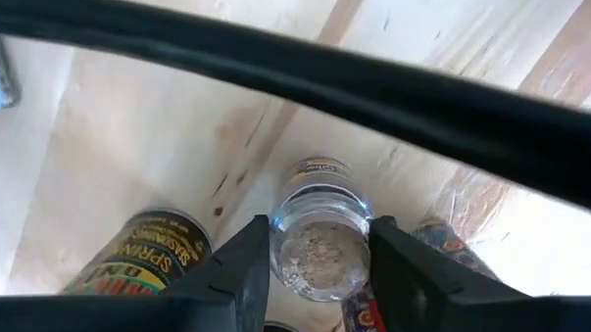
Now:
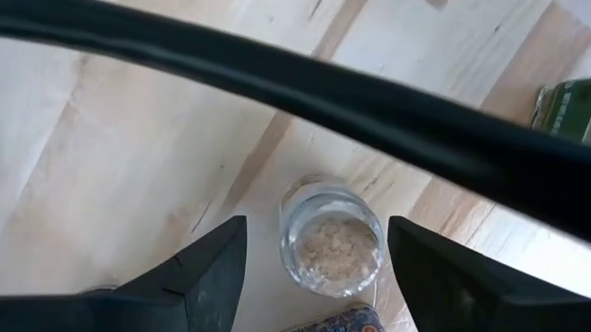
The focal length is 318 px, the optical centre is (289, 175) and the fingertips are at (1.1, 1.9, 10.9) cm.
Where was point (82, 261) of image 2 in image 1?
[131, 184]
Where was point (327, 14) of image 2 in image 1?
out of view
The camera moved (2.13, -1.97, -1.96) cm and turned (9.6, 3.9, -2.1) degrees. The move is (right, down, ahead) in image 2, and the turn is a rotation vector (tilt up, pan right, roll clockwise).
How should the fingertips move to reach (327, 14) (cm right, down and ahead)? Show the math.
Same point in image 1: out of view, so can't triangulate
Depth ≈ 15.2 cm
Right of the camera = (x − centre x) × depth ÷ focal length = (327 − 289) × 15.2 ÷ 318 = 1.8 cm
Down from the camera = (y − centre y) × depth ÷ focal length = (14 − 175) × 15.2 ÷ 318 = -7.7 cm
From the fingertips = (right, down, depth) − fingertips = (1.8, -7.7, 15.2) − (1.1, 1.9, 10.9) = (0.7, -9.6, 4.3) cm
Would the fingertips close on that exact spot? no
